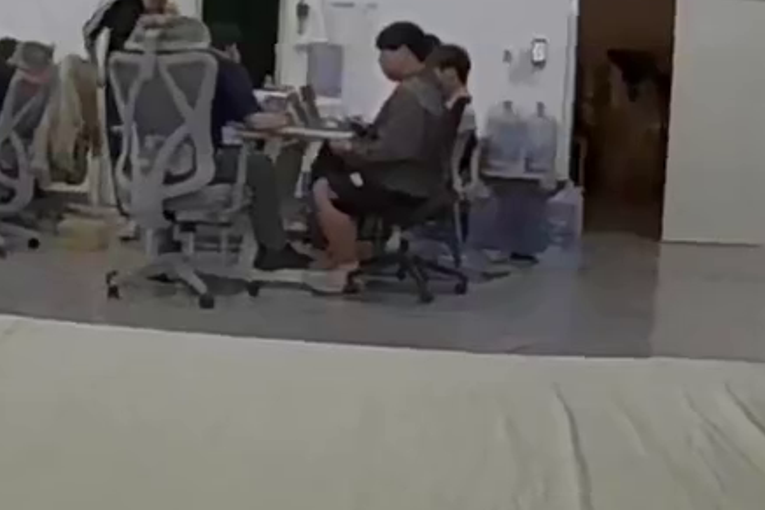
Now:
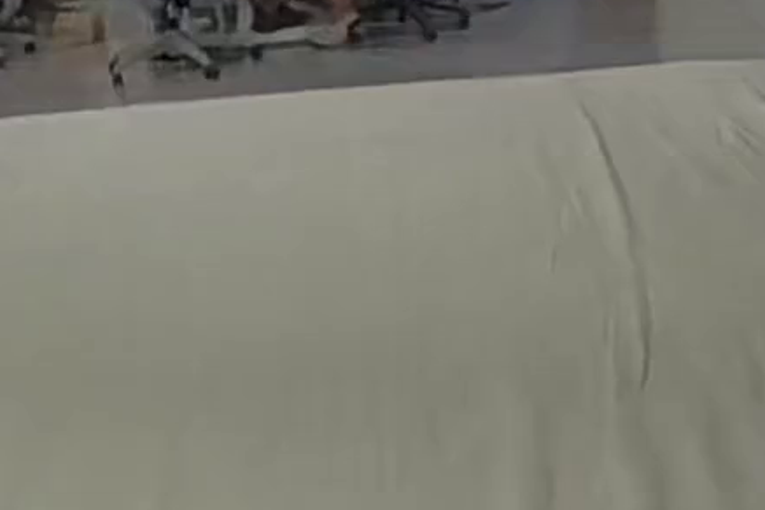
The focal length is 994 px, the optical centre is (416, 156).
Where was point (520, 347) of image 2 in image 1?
out of view
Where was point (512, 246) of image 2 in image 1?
out of view
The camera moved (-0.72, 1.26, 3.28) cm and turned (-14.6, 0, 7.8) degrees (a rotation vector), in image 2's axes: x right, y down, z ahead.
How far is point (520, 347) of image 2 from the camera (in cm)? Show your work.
Match in image 1: out of view, so can't triangulate
Estimated depth: about 63.8 cm
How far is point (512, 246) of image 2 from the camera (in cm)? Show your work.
Match in image 1: out of view, so can't triangulate
Estimated depth: about 80.2 cm
